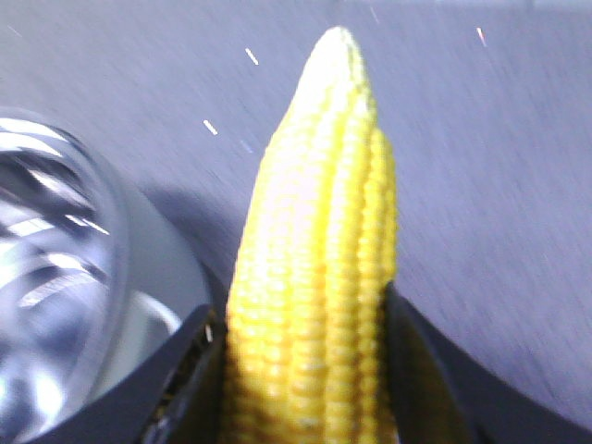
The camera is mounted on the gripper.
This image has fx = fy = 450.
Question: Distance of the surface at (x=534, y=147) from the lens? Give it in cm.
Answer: 36.8 centimeters.

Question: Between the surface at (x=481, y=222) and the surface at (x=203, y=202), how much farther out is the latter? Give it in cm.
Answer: 6.0 centimeters.

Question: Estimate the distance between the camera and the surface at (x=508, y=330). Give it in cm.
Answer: 29.9 centimeters.

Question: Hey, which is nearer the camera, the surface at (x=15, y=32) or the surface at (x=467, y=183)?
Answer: The surface at (x=467, y=183).

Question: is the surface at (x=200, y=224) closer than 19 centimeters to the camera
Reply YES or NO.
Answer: NO.

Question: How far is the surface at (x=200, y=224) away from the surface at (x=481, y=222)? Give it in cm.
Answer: 22.6 centimeters.

